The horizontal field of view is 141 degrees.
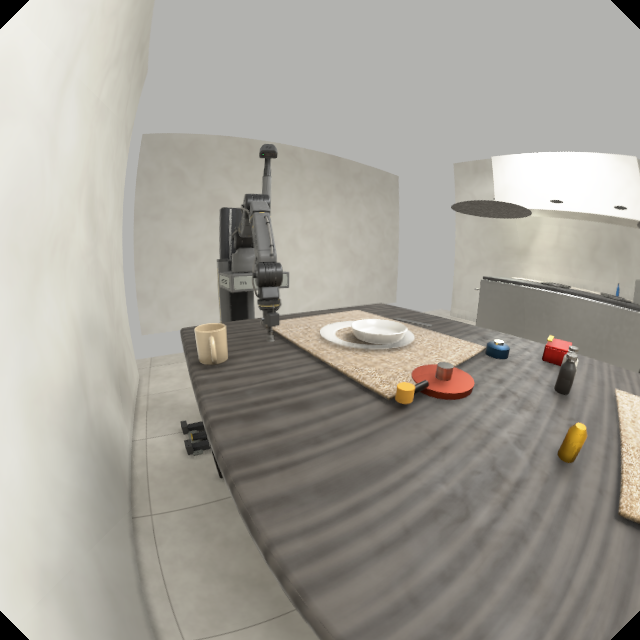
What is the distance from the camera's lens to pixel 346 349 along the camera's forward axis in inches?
26.74

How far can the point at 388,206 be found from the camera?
5.20 meters

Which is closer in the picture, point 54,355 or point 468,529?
point 468,529

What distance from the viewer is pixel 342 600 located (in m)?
0.12

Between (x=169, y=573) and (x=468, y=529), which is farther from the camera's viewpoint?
(x=169, y=573)

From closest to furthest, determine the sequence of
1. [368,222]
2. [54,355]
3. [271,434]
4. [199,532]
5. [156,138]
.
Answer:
[271,434] → [54,355] → [199,532] → [156,138] → [368,222]

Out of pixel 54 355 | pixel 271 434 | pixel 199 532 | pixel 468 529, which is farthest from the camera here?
pixel 199 532

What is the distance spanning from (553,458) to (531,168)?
11.578 feet

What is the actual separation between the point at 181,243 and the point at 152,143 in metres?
1.65

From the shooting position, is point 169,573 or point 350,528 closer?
point 350,528

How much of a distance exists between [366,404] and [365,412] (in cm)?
2.6

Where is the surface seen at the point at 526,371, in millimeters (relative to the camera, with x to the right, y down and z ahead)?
(538, 134, 521)

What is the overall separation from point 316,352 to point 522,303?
8.839 feet

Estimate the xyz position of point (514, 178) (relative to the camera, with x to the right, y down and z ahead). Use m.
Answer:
(2.437, -1.773, 2.280)

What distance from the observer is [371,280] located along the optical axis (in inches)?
210.32

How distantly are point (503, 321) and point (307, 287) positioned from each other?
3.17m

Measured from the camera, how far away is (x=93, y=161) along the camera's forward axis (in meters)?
0.75

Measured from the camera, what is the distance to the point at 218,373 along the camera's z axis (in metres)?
0.55

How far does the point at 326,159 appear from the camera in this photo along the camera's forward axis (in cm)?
416.4

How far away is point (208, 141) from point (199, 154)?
0.26 meters

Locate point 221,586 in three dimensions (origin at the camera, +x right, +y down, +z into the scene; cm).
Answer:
(-33.7, 91.2, 50.6)

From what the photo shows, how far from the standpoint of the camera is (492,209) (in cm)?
97.2

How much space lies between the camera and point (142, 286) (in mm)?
3058
